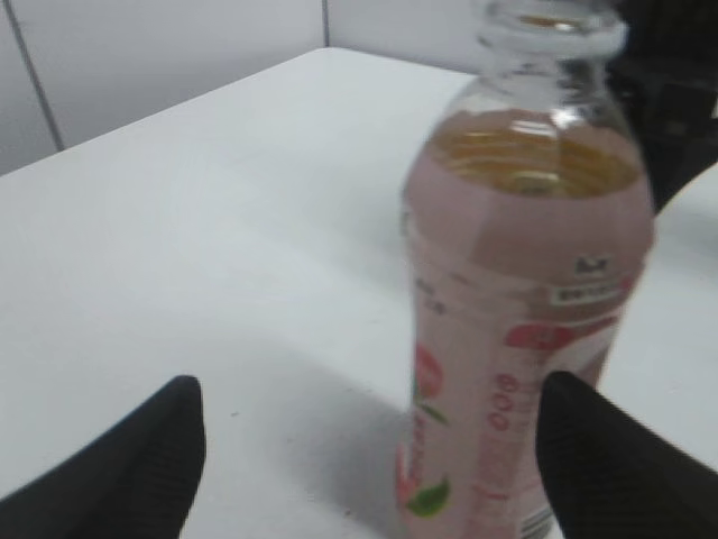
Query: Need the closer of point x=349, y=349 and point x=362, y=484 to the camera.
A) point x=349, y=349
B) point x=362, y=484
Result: B) point x=362, y=484
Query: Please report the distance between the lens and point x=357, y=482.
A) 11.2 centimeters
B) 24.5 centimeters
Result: B) 24.5 centimeters
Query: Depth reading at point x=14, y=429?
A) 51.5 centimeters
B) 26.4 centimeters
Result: B) 26.4 centimeters
